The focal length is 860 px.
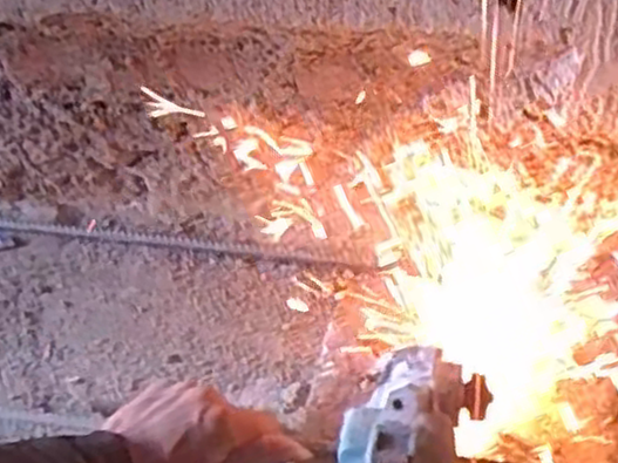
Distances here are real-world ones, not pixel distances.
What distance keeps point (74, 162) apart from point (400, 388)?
1.310 feet

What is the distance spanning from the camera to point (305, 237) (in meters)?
0.751

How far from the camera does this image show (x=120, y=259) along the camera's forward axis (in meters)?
0.764

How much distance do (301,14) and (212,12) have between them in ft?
0.200

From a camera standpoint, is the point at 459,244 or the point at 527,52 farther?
the point at 459,244

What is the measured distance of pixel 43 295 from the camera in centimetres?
74.9

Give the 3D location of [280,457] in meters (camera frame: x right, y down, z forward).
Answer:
(-0.018, 0.146, 0.553)

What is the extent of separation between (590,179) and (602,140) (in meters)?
0.047

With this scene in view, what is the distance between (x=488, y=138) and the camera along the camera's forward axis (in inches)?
25.08

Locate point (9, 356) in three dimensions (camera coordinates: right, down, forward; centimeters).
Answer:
(-24.9, 10.4, 71.2)

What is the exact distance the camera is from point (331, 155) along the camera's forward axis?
2.254ft

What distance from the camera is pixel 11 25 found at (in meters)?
0.638

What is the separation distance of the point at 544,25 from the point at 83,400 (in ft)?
1.442

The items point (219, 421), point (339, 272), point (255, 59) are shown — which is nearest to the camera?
point (219, 421)

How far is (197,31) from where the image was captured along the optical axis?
0.612 meters

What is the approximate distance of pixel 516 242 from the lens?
678 mm

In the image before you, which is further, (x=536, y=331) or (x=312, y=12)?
(x=536, y=331)

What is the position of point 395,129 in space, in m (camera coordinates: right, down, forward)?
(0.065, -0.077, 0.653)

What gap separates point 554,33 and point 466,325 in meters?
0.246

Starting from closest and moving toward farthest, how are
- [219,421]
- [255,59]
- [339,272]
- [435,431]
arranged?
1. [435,431]
2. [219,421]
3. [255,59]
4. [339,272]

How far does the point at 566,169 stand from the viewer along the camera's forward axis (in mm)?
649

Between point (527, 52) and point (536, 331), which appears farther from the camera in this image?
point (536, 331)

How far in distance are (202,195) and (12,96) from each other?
177 mm
